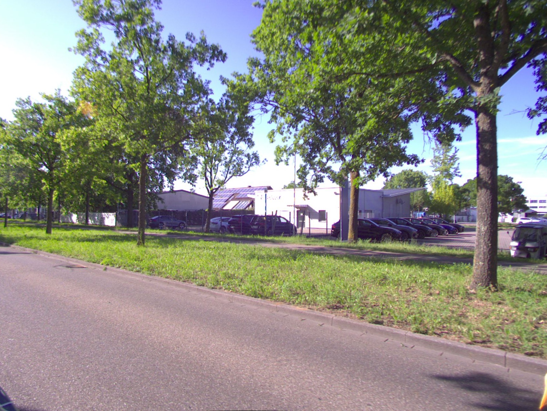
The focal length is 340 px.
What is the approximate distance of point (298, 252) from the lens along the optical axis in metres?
11.8

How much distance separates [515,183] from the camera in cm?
6107

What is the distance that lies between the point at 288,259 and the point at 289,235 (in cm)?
1600

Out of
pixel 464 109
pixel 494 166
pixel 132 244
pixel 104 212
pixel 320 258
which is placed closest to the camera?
pixel 494 166

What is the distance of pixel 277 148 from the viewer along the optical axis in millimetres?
18987

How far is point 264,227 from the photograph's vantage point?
25.2 meters

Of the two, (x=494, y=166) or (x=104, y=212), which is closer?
(x=494, y=166)

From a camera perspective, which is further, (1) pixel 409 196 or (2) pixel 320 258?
(1) pixel 409 196

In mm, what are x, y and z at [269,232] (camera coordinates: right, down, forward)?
(-324, 1847, 24383)

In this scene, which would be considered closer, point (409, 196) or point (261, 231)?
point (261, 231)

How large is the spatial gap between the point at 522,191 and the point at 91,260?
69.2m

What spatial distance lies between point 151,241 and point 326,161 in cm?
1026

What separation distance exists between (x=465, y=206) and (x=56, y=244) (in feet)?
224

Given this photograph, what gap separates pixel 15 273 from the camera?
8.37 meters

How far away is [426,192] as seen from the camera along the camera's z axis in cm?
5273

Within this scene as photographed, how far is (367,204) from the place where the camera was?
4167 centimetres

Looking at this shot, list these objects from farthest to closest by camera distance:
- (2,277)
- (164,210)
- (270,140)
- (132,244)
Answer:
(164,210) → (270,140) → (132,244) → (2,277)

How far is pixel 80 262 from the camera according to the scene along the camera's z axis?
10179mm

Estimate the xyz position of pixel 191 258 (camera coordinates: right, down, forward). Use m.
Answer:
(-2.58, 1.61, 10.51)

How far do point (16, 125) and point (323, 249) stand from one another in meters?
18.8

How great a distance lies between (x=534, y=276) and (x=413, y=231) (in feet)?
64.2

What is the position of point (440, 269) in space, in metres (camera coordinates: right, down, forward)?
(3.94, 1.47, 8.38)

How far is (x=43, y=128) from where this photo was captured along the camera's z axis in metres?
21.8
